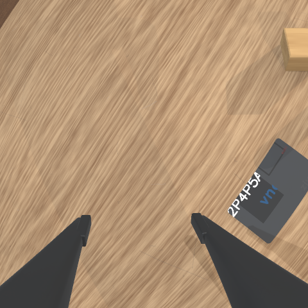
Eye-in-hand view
The distance separating the card at (274, 190) from the fingertips is 5.5 inches.
From the current fingertip position, the block at (299, 49) is reached by moving 5.8 inches right, 5.0 inches up and 2.2 inches forward.
